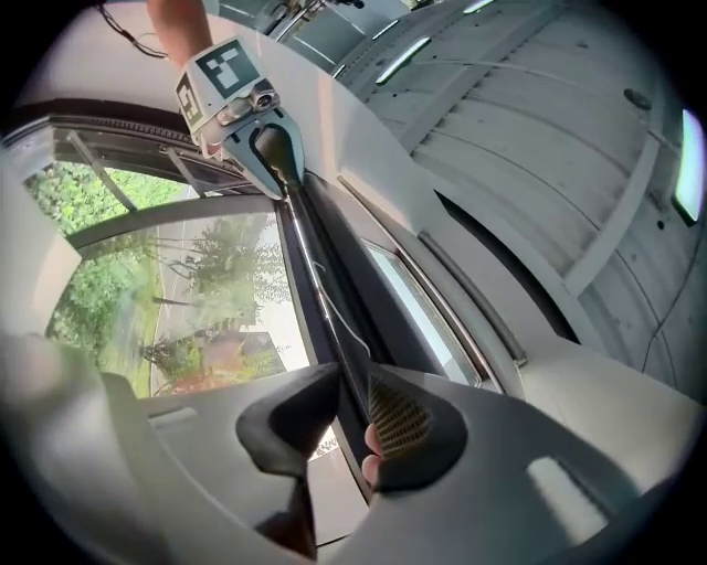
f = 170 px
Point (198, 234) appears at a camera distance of 28 cm.
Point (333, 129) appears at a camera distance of 34 cm.
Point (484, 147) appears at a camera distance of 90 cm.
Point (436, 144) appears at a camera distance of 121 cm.
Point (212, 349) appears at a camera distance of 16 cm.
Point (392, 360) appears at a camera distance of 14 cm.
